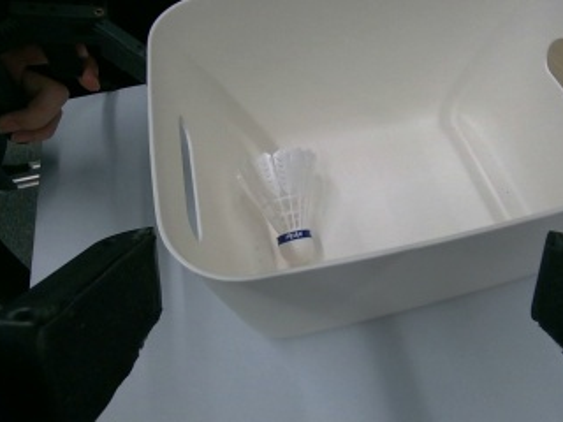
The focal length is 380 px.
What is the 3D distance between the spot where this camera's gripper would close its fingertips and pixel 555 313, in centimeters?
5.6

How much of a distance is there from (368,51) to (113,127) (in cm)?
25.3

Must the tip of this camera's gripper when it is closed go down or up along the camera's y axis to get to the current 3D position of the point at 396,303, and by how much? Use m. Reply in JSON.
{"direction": "down", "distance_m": 0.050}

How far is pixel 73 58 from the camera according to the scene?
0.843 feet

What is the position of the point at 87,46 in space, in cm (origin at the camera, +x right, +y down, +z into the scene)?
(-12.7, -10.8, 25.8)

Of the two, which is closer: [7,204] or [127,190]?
[127,190]

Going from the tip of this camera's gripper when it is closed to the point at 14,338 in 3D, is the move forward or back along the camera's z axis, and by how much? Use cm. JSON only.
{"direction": "back", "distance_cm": 5.6}

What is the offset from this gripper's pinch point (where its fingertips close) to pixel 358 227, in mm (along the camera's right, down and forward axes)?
(45, 7, 193)

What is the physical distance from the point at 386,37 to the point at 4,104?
270 mm

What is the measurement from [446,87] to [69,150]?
35.3cm

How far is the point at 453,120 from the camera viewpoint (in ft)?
1.12

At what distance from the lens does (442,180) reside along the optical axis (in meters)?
0.32

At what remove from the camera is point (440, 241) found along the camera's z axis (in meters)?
0.14

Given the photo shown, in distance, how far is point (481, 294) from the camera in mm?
272

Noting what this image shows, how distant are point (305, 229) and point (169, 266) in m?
0.11

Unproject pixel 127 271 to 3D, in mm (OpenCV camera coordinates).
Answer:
(-30, 12, 78)

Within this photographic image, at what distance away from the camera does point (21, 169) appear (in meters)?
1.25

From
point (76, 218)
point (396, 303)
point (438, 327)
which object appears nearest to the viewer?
point (396, 303)

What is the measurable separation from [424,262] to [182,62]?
187 mm

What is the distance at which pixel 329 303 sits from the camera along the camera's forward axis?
192 mm

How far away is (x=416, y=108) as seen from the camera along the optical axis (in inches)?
13.44

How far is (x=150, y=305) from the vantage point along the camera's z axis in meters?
0.09

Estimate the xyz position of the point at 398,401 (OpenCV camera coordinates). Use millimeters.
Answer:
(77, 125, 244)

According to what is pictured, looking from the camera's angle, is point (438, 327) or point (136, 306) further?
point (438, 327)

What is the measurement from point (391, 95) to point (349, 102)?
0.125ft

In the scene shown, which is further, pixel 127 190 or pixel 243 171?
pixel 127 190

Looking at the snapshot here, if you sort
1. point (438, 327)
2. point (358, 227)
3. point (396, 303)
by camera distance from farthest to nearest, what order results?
1. point (358, 227)
2. point (438, 327)
3. point (396, 303)
